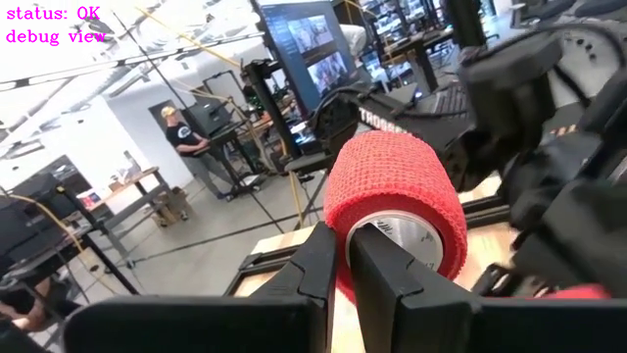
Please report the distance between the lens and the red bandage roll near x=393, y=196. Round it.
9cm
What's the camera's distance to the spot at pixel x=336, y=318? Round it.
63cm
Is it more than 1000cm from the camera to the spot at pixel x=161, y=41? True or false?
false
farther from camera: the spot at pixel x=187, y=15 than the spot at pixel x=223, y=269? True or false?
true
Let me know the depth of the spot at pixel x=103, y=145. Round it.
469cm
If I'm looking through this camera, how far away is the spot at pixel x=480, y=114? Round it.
27cm
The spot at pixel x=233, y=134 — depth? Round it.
425cm
